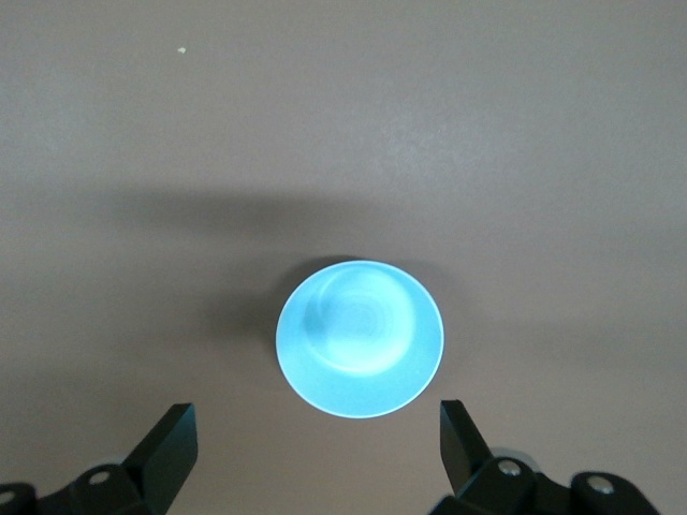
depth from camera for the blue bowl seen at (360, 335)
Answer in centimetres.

around 34.4 centimetres

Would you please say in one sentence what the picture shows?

A round, light blue bowl rests on a plain greyish-beige surface, with two black gripper fingers reaching in from the bottom of the view.

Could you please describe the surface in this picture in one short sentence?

It is a plain, smooth, greyish-beige surface with soft shadows on it.

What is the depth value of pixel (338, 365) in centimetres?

around 34.9 centimetres

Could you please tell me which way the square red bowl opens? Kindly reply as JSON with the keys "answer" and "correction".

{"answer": null, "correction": "There is no square red bowl in view; the bowl is round and light blue."}

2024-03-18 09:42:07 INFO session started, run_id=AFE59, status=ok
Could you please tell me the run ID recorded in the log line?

The run ID in the log line is AFE59.

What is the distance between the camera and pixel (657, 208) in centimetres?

around 32.1 centimetres

